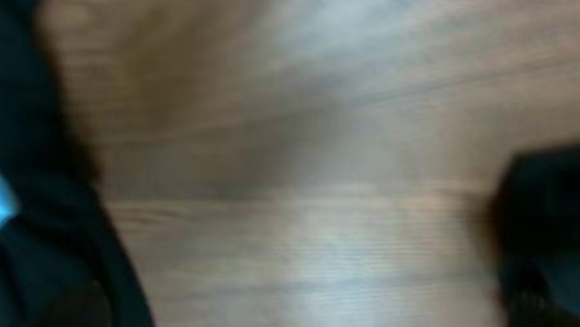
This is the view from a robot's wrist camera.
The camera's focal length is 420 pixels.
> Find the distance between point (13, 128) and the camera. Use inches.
8.7
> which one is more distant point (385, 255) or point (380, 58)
point (385, 255)
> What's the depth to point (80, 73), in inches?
10.1
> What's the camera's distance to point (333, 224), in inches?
11.5
